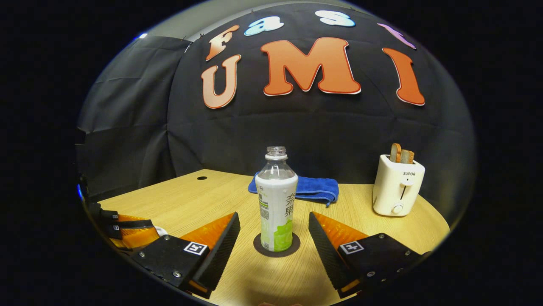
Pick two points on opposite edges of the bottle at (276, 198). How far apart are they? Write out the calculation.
Actual size ≈ 4.9 cm
Edge pixels: (258, 197), (294, 200)
Size in pixels = √((294 − 258)² + (200 − 197)²) = 36 px
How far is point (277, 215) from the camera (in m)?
0.17
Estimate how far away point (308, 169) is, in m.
0.52
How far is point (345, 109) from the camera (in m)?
0.40
